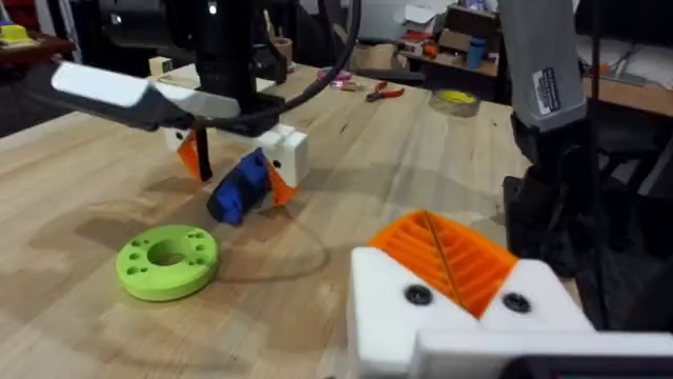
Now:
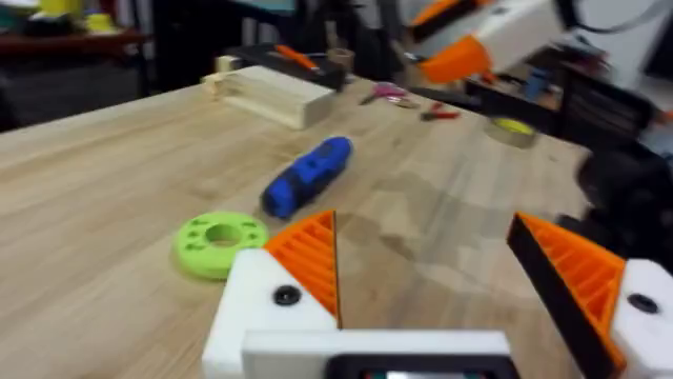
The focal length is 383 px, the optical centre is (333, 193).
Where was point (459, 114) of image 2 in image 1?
[403, 91]
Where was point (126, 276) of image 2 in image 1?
[65, 312]
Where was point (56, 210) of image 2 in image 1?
out of view
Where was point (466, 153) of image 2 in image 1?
[413, 129]
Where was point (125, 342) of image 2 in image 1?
out of view
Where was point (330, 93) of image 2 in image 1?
[272, 84]
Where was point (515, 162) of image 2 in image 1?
[461, 132]
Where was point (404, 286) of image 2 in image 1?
hidden
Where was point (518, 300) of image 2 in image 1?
hidden
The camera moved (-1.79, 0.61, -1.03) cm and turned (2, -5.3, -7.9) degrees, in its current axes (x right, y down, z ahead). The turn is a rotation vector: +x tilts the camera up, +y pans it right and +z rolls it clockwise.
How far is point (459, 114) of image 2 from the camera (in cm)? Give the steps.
In image 1: (403, 91)
Lens distortion: small
Corrected for the turn = (403, 91) rotated by (-2, 5.3, 7.9) degrees = (452, 116)
Parallax in x = 452 − 459 = -7 px, too small to triangulate
Estimated depth ≈ 88.1 cm
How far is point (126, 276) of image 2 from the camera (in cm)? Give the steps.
In image 1: (65, 312)
Lens distortion: small
Corrected for the turn = (65, 312) rotated by (-2, 5.3, 7.9) degrees = (99, 285)
Parallax in x = 99 − 126 = -27 px
Pixels from centre = 99 − 333 = -234 px
Depth = (focal length × move right − pixels from centre × move ahead) / parallax = (383 × (-1.79) − (-234) × (-1.03)) / (-27) = (-685.57 − 241.02) / (-27) = -926.59 / (-27) = 34.3 cm
